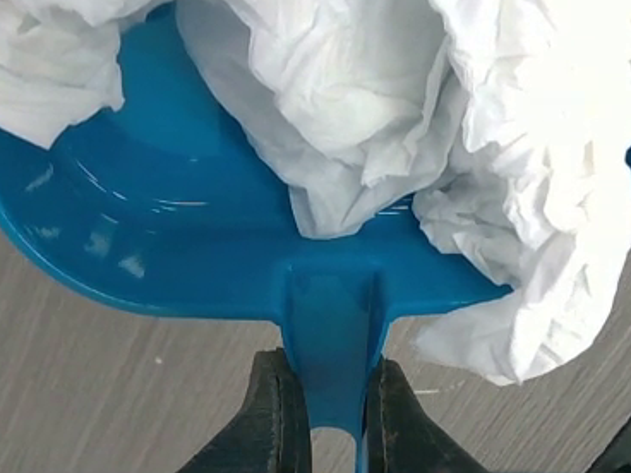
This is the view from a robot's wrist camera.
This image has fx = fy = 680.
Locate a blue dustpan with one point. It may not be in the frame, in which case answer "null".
(146, 240)
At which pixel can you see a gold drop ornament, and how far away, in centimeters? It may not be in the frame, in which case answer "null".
null
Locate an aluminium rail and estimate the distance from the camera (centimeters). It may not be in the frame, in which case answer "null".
null
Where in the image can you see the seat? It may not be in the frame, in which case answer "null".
null
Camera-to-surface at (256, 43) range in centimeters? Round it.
About 9 centimeters.
